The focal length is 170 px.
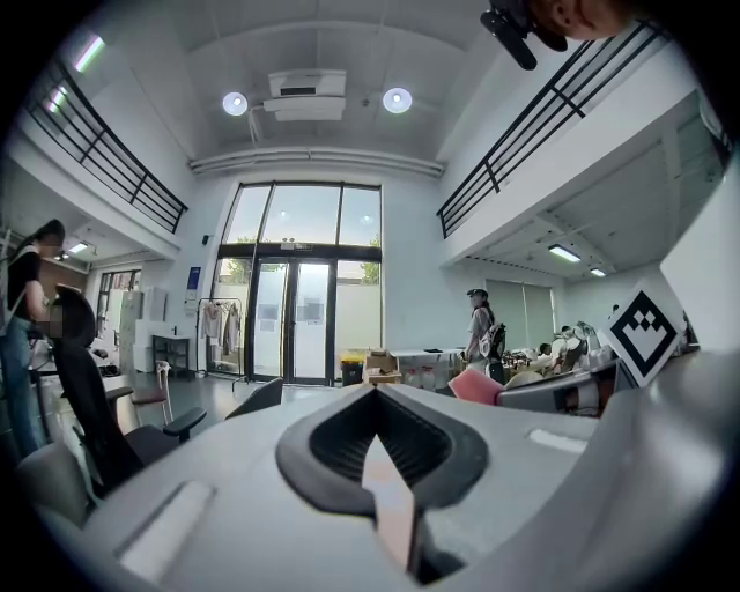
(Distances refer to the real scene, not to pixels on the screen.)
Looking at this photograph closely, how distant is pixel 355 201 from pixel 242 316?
324.1 centimetres

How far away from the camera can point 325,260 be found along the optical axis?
3198 mm

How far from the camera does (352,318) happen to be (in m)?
3.120

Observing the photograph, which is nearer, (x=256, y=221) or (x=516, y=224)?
(x=516, y=224)

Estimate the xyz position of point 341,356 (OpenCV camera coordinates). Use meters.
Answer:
(-0.549, 1.029, 2.977)

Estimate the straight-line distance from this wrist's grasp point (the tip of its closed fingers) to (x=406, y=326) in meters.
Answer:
2.964

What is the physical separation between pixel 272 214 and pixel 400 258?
283.5cm

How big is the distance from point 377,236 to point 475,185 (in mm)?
2052

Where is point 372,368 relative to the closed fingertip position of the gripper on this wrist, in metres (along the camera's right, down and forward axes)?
(-0.007, 0.964, 2.337)

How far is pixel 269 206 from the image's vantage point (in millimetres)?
3212

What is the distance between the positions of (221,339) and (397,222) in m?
3.958

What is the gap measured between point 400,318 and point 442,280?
3.725 ft

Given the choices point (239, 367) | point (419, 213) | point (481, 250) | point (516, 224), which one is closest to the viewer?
point (516, 224)

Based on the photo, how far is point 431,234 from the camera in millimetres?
3366

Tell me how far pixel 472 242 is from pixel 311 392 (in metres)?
3.456

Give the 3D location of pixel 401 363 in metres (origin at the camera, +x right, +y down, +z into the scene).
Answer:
(0.425, 0.957, 2.462)

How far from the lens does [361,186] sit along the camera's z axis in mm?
3580

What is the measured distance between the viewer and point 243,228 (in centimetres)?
305.6

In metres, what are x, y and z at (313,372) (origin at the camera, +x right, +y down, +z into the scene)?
(-1.037, 1.313, 2.865)

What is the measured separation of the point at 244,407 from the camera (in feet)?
2.032

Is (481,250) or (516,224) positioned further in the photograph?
(481,250)

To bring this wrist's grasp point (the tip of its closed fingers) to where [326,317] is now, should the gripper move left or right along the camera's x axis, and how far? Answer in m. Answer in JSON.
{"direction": "left", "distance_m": 0.829}

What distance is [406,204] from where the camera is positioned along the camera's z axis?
340.2 centimetres

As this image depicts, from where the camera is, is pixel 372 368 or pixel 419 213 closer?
pixel 372 368

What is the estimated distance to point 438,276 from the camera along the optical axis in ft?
10.632

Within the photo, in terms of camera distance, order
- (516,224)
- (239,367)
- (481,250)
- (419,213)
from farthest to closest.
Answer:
(419,213) → (481,250) → (239,367) → (516,224)

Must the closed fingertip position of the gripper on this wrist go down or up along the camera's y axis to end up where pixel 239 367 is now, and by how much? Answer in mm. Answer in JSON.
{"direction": "down", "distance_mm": 1114}
